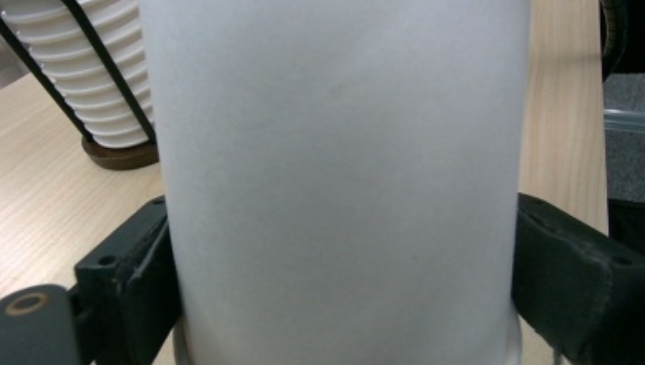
I'd like to know which is nearer the camera: the cup @ (342, 181) or pixel (75, 171).
Answer: the cup @ (342, 181)
Checking: how far is pixel (475, 349) from my camera right now?
Answer: 6.7 cm
Along the viewing direction, how far away is pixel (88, 286)?
Answer: 6.1 cm
